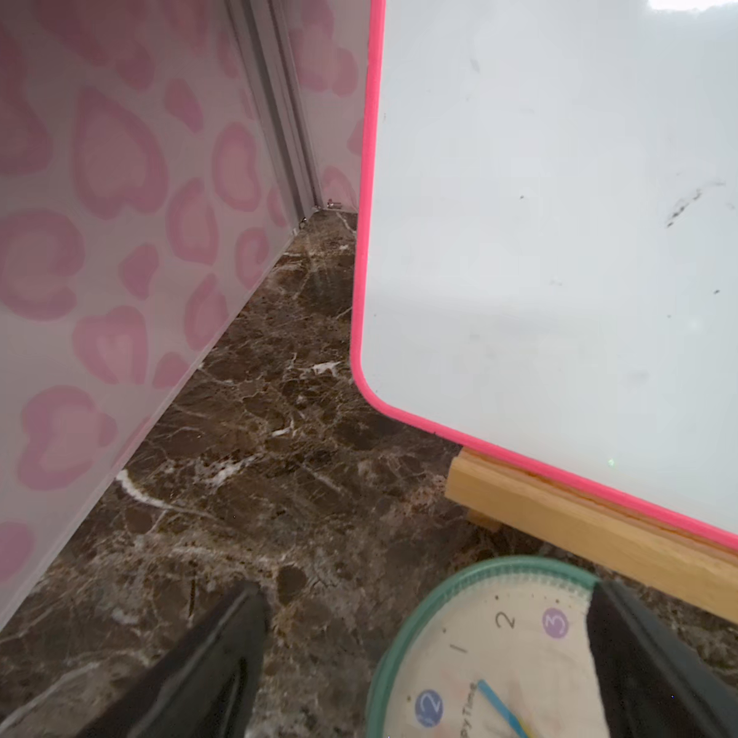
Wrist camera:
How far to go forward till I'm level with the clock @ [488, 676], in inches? About 1.1 inches.
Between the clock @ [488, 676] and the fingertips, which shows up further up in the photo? The fingertips.
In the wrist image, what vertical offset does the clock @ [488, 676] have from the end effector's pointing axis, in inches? 3.2 inches down.
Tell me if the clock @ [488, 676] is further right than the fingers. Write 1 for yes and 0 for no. 1
